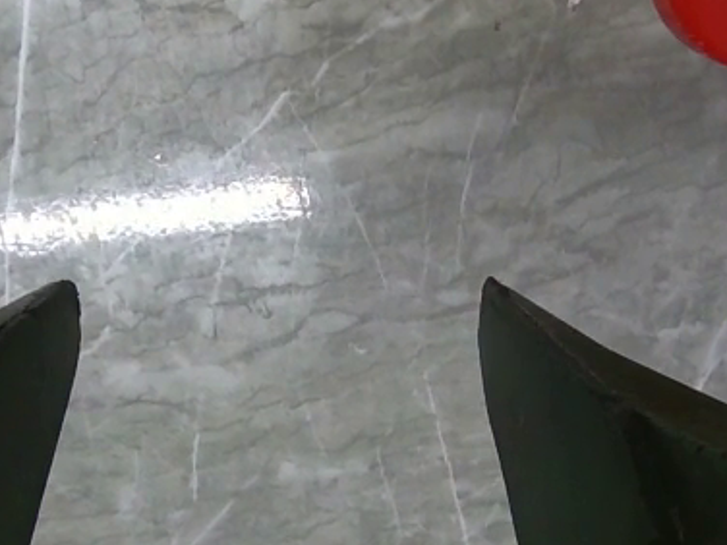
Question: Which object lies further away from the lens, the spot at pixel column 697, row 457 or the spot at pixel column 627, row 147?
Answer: The spot at pixel column 627, row 147

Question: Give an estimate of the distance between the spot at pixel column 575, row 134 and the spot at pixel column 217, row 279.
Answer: 11.9 cm

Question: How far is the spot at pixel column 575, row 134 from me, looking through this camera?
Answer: 21.8 cm

